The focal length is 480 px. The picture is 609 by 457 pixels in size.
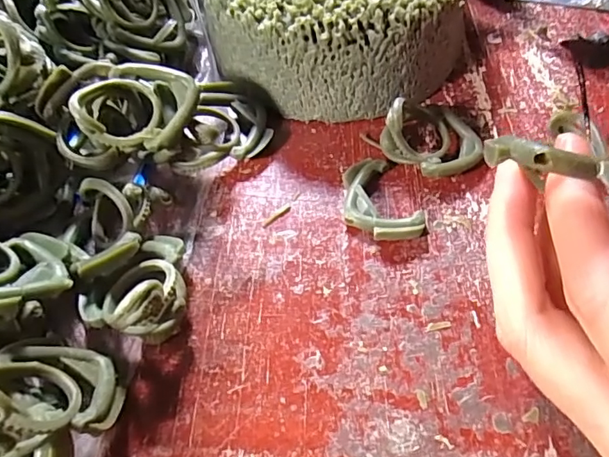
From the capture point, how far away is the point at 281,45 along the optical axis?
0.567ft

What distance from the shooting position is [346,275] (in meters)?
0.165

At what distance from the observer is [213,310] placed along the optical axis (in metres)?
0.165

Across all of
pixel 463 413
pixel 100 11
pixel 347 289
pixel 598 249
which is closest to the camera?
pixel 598 249

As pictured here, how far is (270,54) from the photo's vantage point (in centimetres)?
17.8

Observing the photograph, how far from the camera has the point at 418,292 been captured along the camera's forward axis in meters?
0.159

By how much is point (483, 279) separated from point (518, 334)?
0.147ft

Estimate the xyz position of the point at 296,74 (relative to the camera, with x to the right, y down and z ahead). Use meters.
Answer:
(-0.002, -0.058, 0.180)

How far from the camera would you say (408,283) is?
0.527 ft

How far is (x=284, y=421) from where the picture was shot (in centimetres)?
14.6

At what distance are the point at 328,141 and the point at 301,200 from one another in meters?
0.029

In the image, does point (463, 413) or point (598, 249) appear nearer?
point (598, 249)

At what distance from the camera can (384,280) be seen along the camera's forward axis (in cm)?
16.2

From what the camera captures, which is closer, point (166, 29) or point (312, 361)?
point (312, 361)

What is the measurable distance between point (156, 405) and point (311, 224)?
0.241ft

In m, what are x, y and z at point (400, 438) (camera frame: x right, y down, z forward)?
(0.028, 0.060, 0.139)

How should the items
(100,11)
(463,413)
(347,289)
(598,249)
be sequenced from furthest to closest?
(100,11)
(347,289)
(463,413)
(598,249)

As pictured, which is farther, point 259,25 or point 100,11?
point 100,11

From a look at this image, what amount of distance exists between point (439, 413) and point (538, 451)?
29 mm

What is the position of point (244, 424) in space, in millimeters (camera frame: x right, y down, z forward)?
(-16, 56, 147)

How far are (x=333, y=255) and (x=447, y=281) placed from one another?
4.0 centimetres

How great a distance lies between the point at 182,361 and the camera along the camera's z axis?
0.520ft

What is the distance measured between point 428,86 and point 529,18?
73 mm
